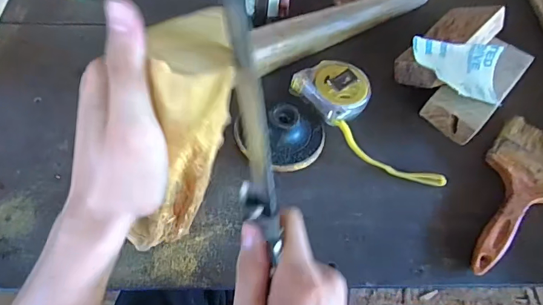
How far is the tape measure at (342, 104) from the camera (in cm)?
41.8
